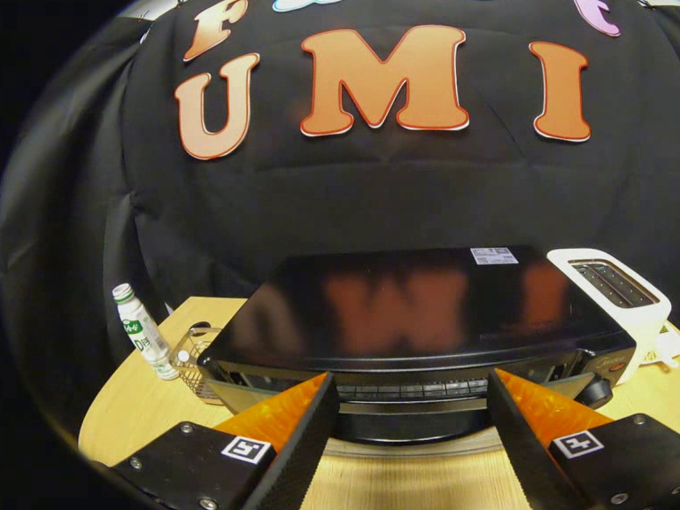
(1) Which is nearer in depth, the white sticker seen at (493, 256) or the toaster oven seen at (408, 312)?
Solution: The toaster oven
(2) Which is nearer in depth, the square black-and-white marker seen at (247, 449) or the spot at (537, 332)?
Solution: The square black-and-white marker seen at (247, 449)
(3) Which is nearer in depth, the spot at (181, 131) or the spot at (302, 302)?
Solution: The spot at (302, 302)
